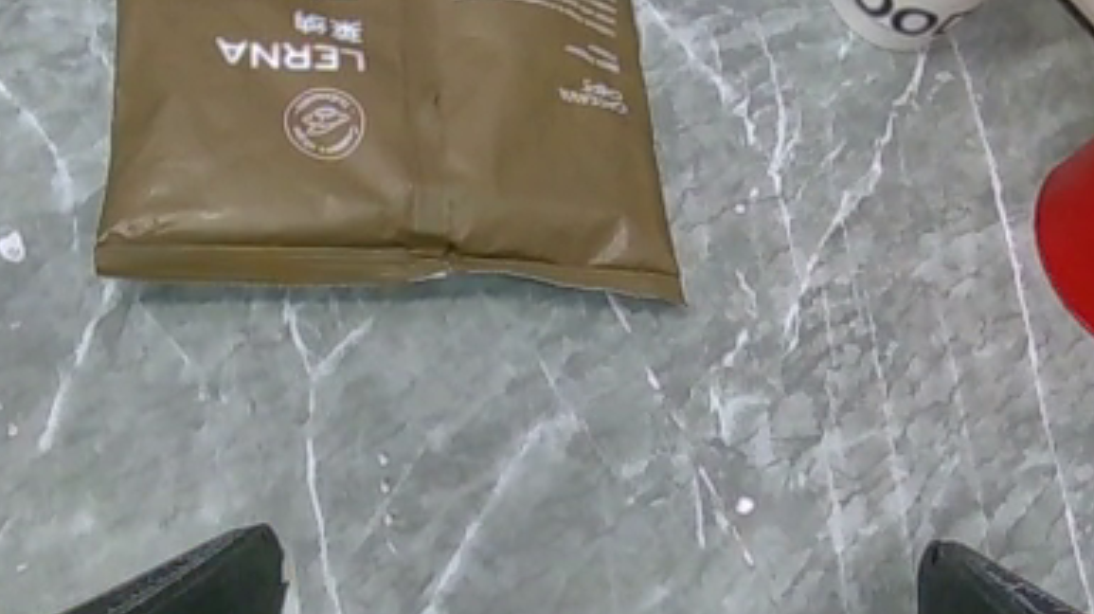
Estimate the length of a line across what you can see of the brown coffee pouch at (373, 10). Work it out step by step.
Actual size ≈ 18.2 cm
Endpoints: (121, 0), (632, 21)
Size in pixels = √((632 − 121)² + (21 − 0)²) = 511 px
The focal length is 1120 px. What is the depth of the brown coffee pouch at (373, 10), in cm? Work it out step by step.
Distance = focal length × actual size ÷ size in pixels = 1120 × 18.2 ÷ 511 = 39.9 cm
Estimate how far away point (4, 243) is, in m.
0.353
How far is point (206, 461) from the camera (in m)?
0.351
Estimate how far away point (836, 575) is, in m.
0.405
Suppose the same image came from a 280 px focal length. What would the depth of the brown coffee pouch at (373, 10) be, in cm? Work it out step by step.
Distance = focal length × actual size ÷ size in pixels = 280 × 18.2 ÷ 511 = 10.0 cm
